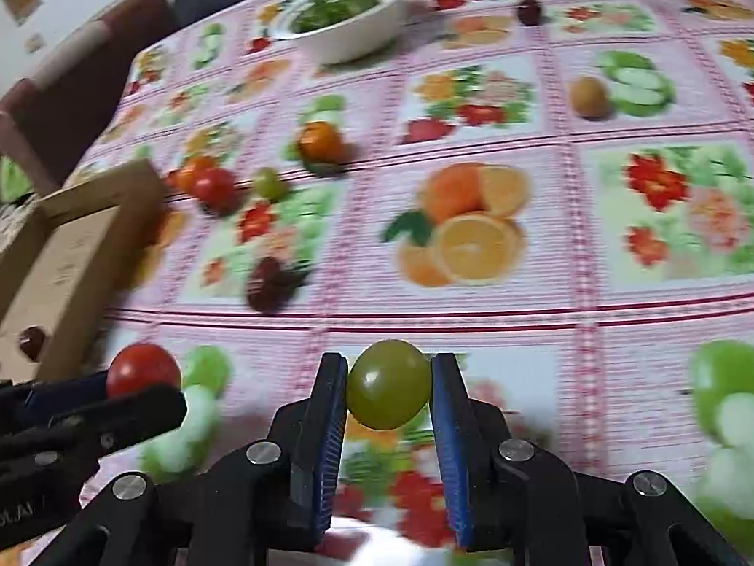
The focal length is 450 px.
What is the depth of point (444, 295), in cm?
20.4
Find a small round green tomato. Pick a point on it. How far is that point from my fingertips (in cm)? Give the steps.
Where the fingertips would meet: at (388, 375), depth ≈ 12.9 cm
Small round green tomato: at (388, 384), depth ≈ 10.9 cm
Forward = object depth - fingertip depth = 10.9 - 12.9 = -2.0 cm
Right of the fingertips ≈ 0.0 cm
Down from the fingertips ≈ -0.3 cm
Total distance = √(forward² + right² + down²) = √((-2.0)² + 0.0² + (-0.3)²) = 2.0 cm
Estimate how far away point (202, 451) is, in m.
0.184
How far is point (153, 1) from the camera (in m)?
1.559
